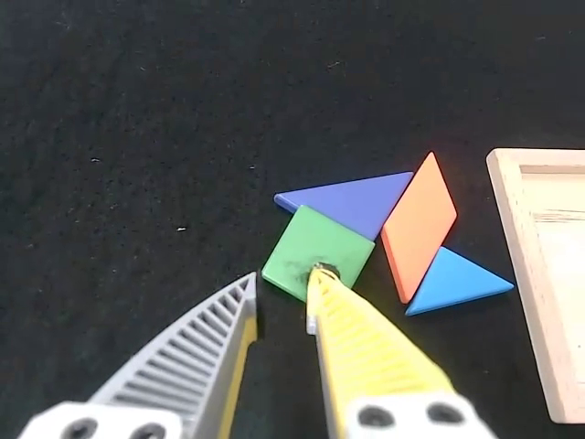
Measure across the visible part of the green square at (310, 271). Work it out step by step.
True span ≈ 3.4 cm
Endpoints: (296, 297), (338, 223)
Span in pixels = sqrt((338 - 296)^2 + (297 - 223)^2) = 85 px
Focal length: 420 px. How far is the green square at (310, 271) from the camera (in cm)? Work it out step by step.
Distance from the camera = focal length * true span / span in pixels = 420 * 3.4 / 85 = 16.8 cm
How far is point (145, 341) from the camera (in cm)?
16.0
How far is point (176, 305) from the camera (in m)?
0.166
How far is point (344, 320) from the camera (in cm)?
11.0
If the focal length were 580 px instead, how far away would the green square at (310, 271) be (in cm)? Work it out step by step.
Distance from the camera = focal length * true span / span in pixels = 580 * 3.4 / 85 = 23.2 cm
